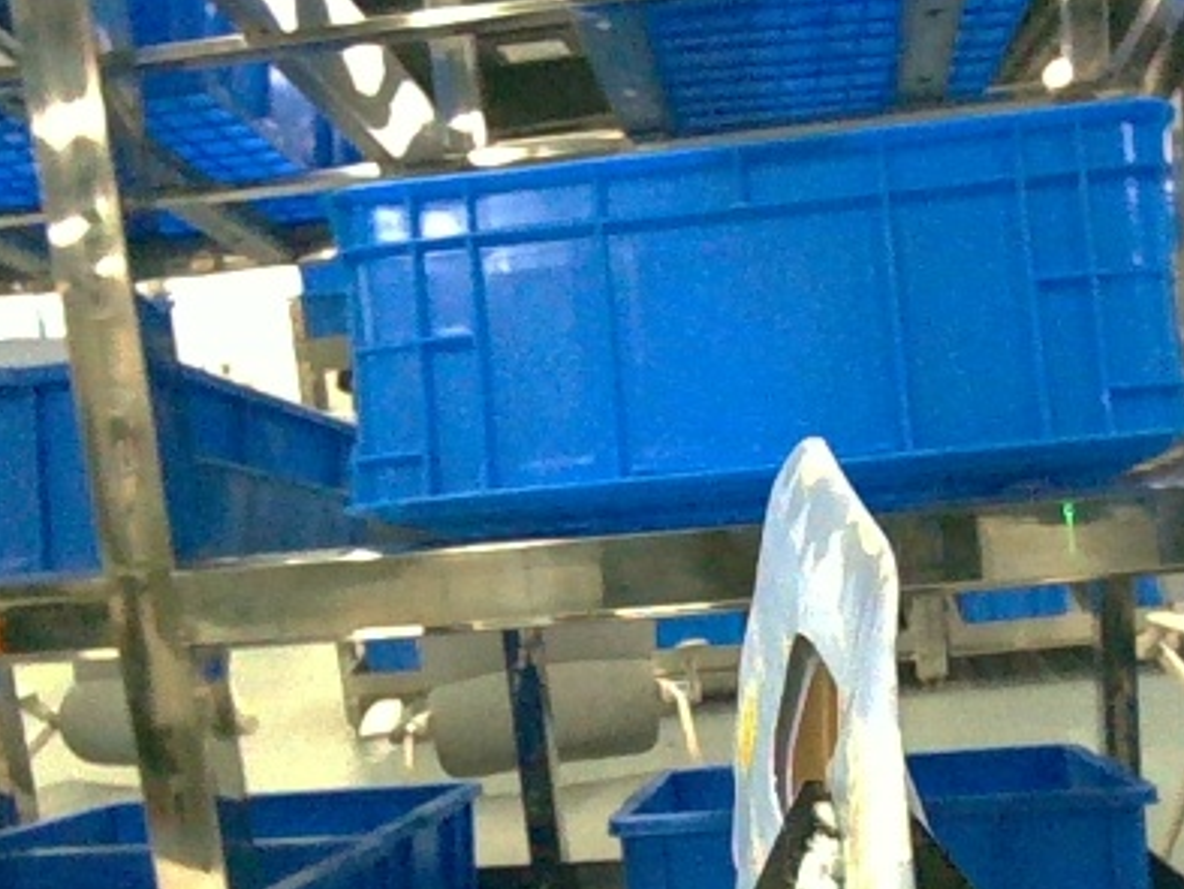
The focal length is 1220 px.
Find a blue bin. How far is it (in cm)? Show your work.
Location: (598, 345)
Edges: (356, 369), (1171, 288)
Size in the image = sqrt((1171 - 356)^2 + (369 - 288)^2) = 819 px
Actual size: about 39.4 cm
Distance from the camera = focal length * actual size / size in the image = 1220 * 39.4 / 819 = 58.7 cm
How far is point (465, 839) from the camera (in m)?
1.320
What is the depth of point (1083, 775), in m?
1.242
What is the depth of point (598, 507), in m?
0.593
